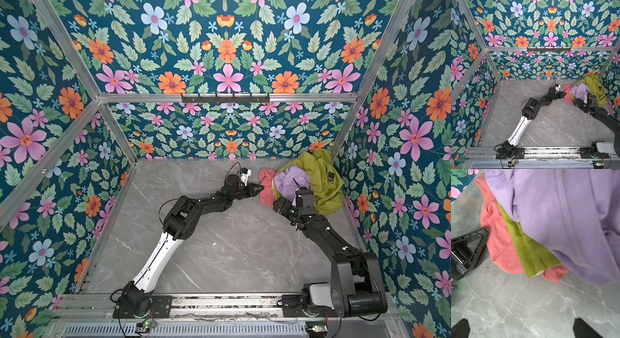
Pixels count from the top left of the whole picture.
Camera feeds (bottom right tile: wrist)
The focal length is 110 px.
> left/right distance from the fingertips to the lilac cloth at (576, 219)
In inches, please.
Right 1.8 in.
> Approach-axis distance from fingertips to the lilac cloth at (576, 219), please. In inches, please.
About 1.2 in.
